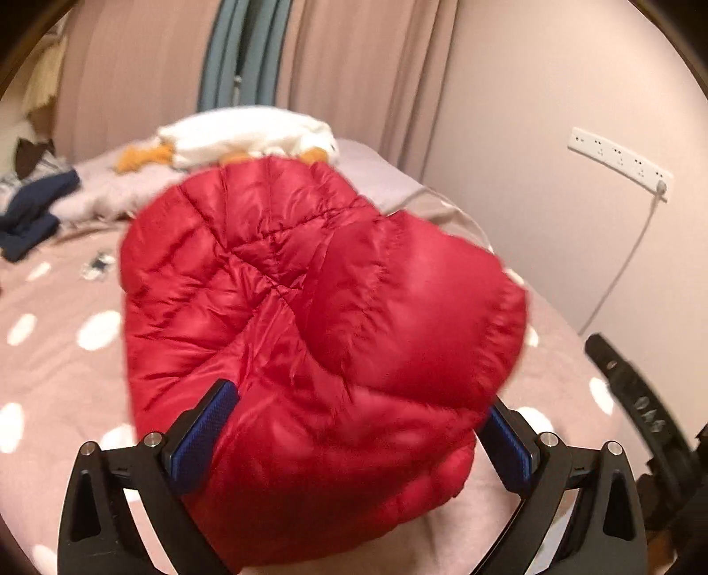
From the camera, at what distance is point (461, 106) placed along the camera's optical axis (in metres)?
1.093

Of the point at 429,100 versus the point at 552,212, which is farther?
the point at 429,100

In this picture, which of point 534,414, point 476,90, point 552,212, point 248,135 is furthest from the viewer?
point 476,90

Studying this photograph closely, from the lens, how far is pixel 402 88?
1.121 meters

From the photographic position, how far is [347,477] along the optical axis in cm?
7.4

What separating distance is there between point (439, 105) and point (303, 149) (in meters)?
1.112

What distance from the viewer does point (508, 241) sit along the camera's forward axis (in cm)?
98.9

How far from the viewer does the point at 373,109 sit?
1.156 m

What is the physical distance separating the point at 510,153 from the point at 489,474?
1192mm

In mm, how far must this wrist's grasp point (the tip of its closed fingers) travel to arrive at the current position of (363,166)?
948

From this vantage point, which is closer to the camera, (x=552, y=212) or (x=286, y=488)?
(x=286, y=488)

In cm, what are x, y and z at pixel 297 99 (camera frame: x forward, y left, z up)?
(102.3, 27.0, 97.8)

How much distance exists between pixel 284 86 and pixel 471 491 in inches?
58.06

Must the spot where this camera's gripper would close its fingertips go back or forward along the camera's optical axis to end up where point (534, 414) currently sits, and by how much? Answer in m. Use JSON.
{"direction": "forward", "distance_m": 0.128}

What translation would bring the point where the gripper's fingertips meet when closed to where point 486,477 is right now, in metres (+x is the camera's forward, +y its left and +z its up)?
(0.067, -0.125, -0.128)

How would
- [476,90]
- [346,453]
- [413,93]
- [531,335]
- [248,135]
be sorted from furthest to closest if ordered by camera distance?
1. [413,93]
2. [476,90]
3. [248,135]
4. [531,335]
5. [346,453]

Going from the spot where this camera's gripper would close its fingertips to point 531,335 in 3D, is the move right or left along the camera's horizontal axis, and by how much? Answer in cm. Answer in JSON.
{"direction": "right", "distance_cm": 29.6}

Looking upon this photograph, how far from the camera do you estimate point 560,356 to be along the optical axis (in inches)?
13.97

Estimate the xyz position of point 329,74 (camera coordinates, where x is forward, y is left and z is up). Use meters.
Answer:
(0.973, 0.117, 1.113)

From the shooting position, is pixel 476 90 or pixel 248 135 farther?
pixel 476 90

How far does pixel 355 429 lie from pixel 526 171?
117.7cm

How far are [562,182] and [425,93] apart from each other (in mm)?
926

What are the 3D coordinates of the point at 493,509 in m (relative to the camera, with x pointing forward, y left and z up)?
(0.169, -0.125, -0.184)

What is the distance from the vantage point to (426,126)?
1.279 meters

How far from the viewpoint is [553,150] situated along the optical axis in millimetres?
694

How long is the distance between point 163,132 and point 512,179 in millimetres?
1286

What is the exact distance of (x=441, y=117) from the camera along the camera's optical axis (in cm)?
125.5
